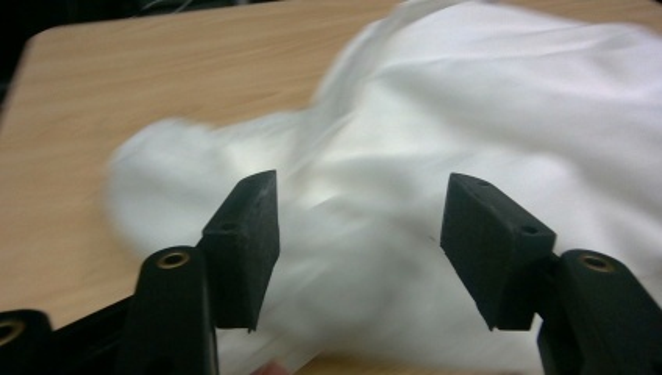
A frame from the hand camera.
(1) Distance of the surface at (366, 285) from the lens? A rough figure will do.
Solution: 19 centimeters
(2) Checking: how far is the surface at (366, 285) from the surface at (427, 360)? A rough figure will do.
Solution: 5 centimeters
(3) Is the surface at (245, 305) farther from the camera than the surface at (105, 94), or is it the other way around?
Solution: the surface at (105, 94)
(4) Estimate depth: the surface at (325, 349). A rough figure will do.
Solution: 18 centimeters
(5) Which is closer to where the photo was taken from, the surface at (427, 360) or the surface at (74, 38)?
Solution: the surface at (427, 360)
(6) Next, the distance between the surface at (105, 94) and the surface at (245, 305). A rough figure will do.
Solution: 33 centimeters
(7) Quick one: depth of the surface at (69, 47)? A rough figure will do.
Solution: 36 centimeters
